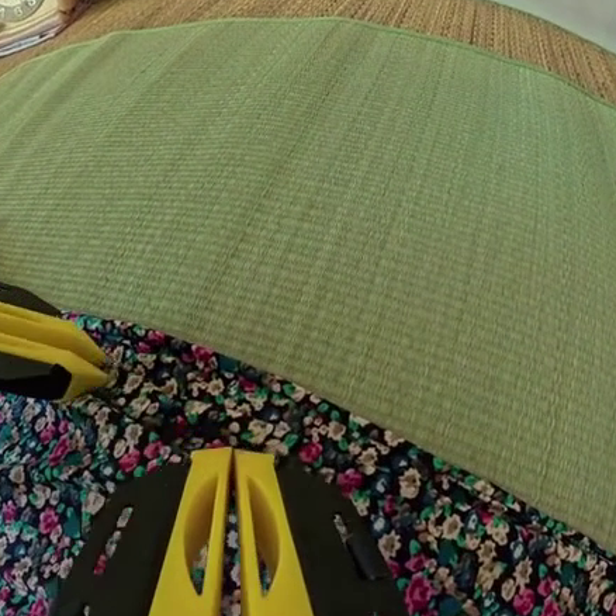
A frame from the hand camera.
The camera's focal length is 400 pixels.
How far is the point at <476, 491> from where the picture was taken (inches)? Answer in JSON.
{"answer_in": 7.8}
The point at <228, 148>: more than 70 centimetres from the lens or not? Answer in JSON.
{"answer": false}
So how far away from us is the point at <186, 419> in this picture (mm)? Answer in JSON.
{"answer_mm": 230}
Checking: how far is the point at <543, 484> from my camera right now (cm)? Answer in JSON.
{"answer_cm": 20.6}
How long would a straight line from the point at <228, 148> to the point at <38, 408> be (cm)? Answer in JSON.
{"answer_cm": 28.0}
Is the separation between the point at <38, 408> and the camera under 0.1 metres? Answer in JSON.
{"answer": false}
